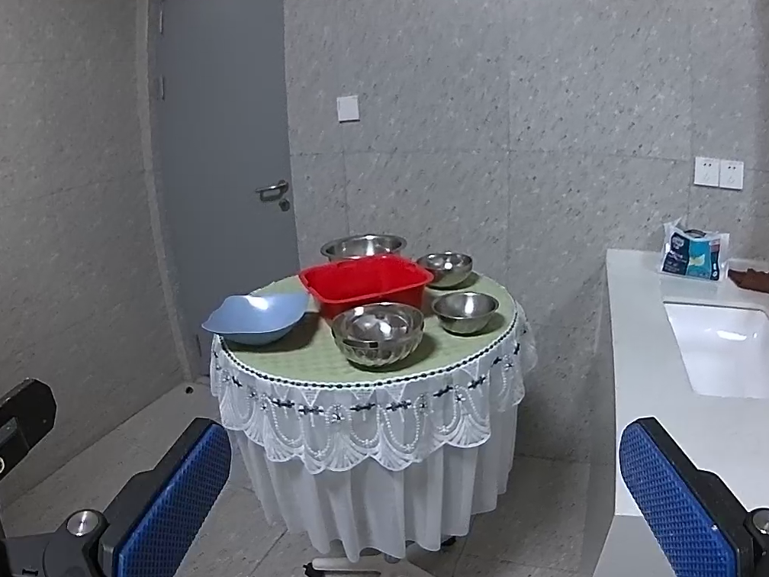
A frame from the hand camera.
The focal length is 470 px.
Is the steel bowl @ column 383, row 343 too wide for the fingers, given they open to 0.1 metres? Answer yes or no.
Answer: yes
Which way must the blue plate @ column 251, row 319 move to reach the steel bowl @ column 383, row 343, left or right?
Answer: right
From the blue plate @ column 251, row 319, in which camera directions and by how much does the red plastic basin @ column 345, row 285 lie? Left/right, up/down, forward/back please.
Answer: right: 0.150 metres, then up: 0.062 metres, then forward: 0.134 metres
